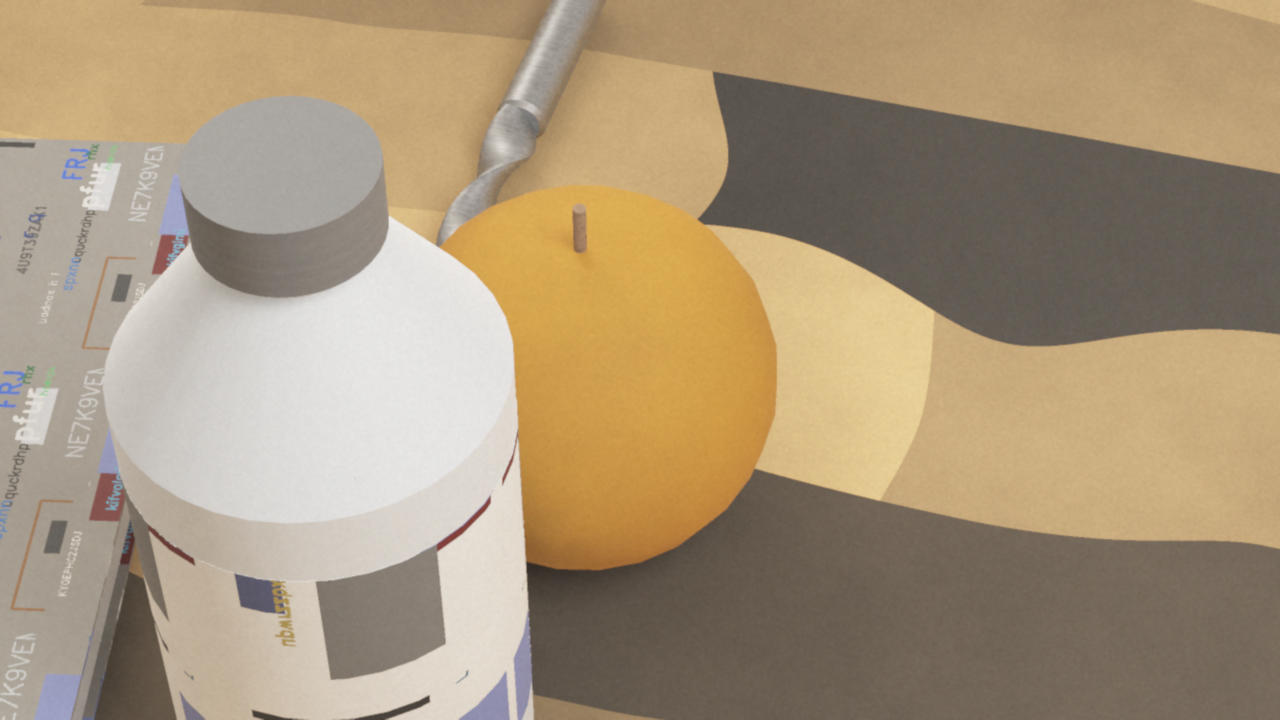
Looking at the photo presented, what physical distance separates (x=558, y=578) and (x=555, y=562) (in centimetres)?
2.3

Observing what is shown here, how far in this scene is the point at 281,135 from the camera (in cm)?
37.8

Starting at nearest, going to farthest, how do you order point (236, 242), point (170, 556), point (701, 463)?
point (236, 242) → point (170, 556) → point (701, 463)

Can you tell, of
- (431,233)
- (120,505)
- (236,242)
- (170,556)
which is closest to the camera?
(236,242)

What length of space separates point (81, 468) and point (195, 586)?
0.108m

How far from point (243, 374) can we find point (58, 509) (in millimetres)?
131

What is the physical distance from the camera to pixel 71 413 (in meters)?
0.513

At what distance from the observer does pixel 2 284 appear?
0.538m

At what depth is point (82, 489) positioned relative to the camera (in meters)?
0.499

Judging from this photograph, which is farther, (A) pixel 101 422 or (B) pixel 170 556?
(A) pixel 101 422

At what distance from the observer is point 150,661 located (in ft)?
1.602

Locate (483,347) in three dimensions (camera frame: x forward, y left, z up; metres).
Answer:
(0.399, 0.025, 0.002)

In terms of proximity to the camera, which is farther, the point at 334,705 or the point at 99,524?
the point at 99,524

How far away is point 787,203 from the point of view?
57.5 cm

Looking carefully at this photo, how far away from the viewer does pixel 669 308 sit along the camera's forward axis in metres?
0.462

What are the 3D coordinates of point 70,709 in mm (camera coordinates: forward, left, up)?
(463, 104, -64)

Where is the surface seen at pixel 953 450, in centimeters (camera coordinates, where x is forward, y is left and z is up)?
(52.4, -6.5, -1.9)

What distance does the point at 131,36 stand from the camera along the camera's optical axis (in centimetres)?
61.6

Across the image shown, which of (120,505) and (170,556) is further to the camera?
(120,505)

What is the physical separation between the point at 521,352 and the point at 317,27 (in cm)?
18.8

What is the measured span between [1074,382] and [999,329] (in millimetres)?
21

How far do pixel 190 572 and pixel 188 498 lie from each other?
0.020 metres

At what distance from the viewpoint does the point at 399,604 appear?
40.3 cm
